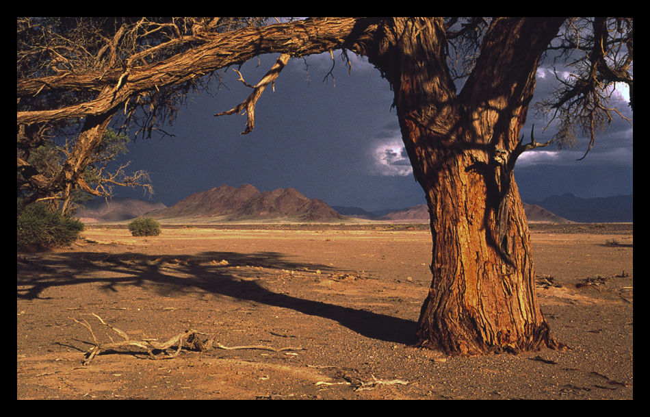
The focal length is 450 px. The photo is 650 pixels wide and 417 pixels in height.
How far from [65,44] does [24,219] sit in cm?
1050

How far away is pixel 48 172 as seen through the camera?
73.8ft

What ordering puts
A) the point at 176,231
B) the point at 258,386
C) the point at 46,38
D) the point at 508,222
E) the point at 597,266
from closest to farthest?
the point at 258,386, the point at 508,222, the point at 46,38, the point at 597,266, the point at 176,231

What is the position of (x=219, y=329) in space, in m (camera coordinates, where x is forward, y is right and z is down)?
(6.76, -1.59, 1.84)

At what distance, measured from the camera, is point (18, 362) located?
4.87 metres

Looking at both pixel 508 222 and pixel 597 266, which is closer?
pixel 508 222

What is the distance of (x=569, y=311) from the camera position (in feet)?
26.7

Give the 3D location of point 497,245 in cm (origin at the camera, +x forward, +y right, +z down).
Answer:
(527, 204, 44)

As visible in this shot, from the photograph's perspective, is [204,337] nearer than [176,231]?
Yes

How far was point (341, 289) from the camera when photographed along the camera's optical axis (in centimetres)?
1074

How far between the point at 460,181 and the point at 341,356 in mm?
2538

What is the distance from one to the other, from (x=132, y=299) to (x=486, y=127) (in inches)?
299

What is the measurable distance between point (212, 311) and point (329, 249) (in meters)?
17.9

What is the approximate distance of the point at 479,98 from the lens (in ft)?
17.9

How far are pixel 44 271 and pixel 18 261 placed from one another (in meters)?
1.72

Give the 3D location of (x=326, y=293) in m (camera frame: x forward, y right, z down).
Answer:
(10.22, 0.04, 1.95)

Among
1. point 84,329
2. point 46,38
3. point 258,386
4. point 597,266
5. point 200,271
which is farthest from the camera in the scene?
point 597,266

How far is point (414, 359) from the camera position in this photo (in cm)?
517

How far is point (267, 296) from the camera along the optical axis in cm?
977

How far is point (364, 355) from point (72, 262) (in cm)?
1316

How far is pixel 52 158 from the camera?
24.3 metres

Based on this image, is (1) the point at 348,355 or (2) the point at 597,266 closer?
(1) the point at 348,355

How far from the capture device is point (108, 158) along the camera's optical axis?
13758mm
